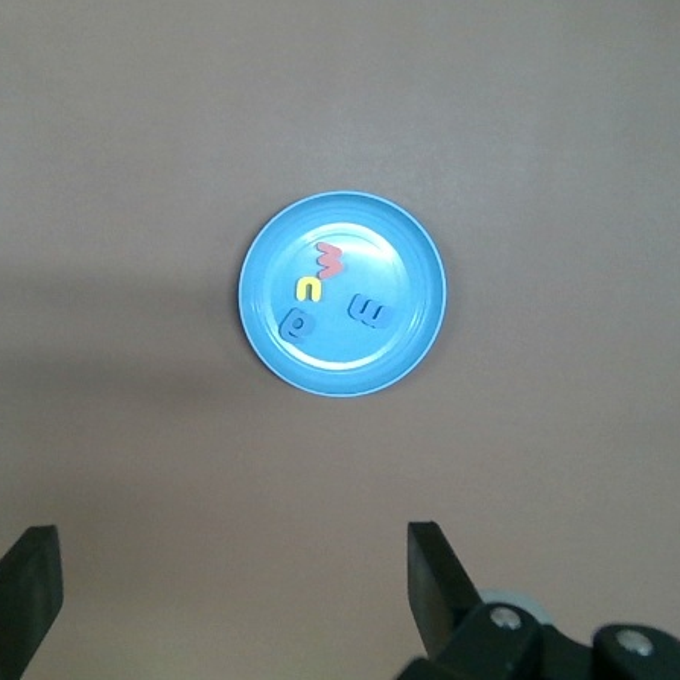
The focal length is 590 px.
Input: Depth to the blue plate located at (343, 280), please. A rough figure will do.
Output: 0.58 m.
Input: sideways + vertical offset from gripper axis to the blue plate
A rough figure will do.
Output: 0.08 m right; 0.05 m up.
